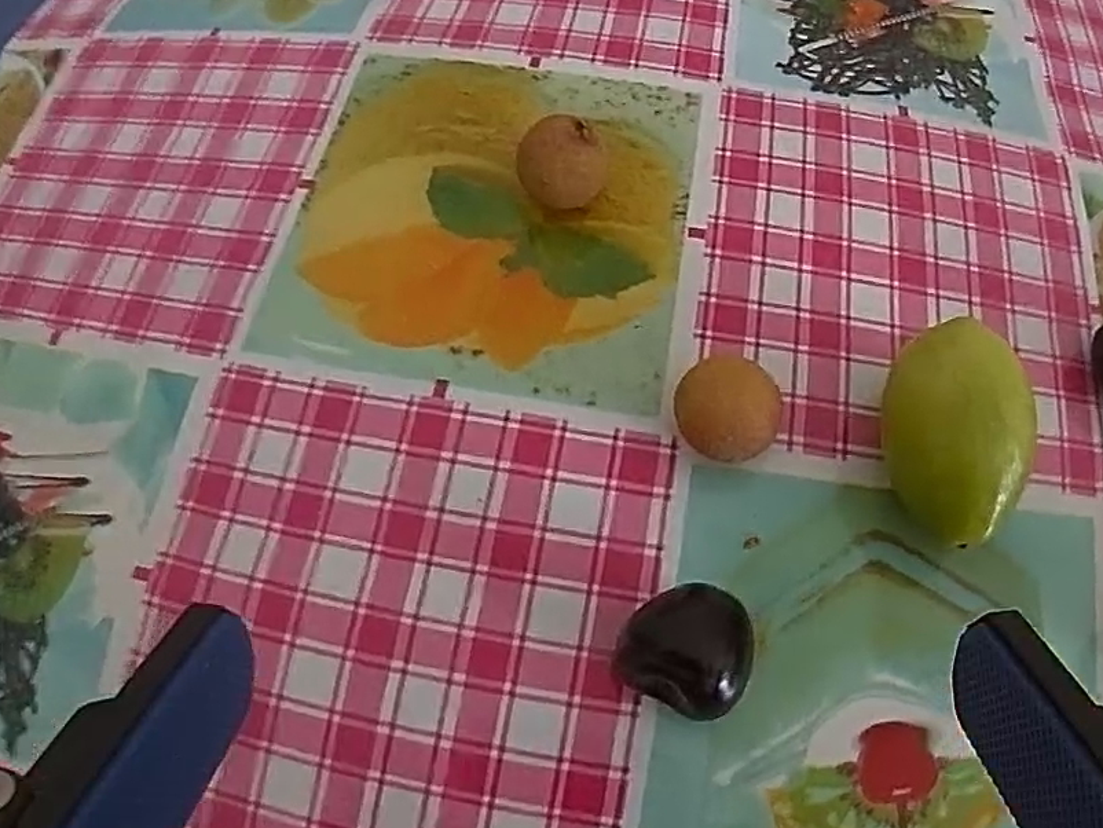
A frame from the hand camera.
Is the brown round fruit at column 722, row 403 under 1 centimeter across?
[A] Yes [B] No
Answer:
B
left or right: which way must the brown round fruit at column 722, row 403 shift to be centred horizontally in the frame?
[A] right [B] left
Answer:
B
